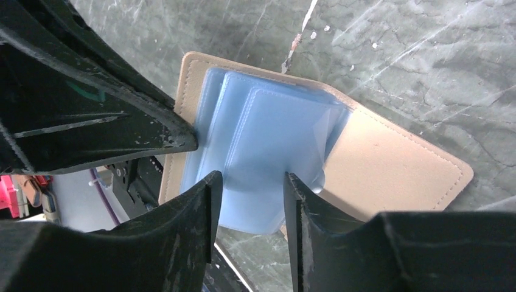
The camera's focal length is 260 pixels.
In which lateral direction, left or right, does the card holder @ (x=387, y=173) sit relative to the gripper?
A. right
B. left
A. right

